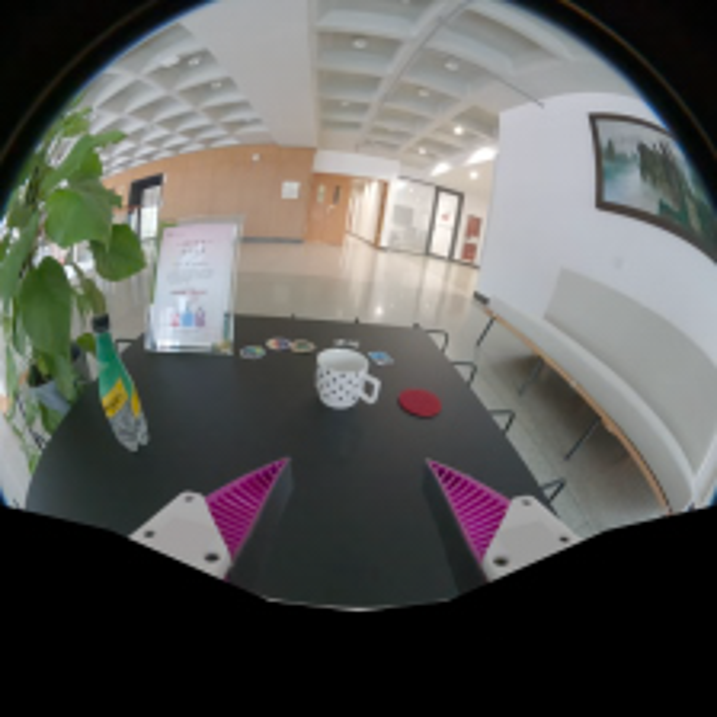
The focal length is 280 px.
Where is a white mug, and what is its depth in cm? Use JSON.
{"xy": [344, 379], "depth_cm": 46.3}
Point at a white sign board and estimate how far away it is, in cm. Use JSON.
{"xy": [196, 289], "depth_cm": 56.8}
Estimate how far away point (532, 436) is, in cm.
104.8
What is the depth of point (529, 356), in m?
1.99
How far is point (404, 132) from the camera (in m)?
4.67
